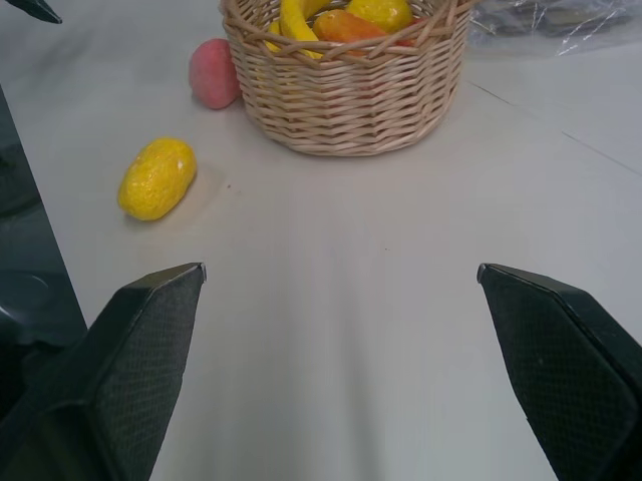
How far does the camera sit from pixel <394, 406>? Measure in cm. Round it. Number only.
22
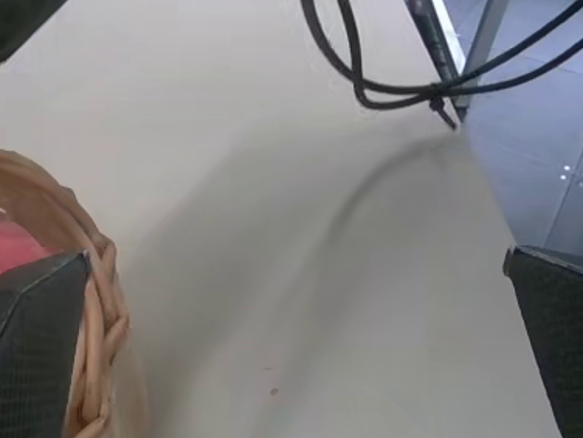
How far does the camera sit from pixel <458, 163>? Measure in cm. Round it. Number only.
38
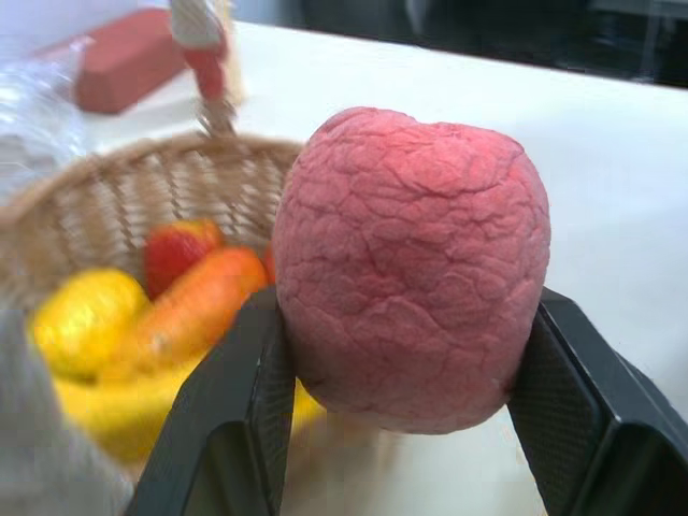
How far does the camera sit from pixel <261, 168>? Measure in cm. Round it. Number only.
24
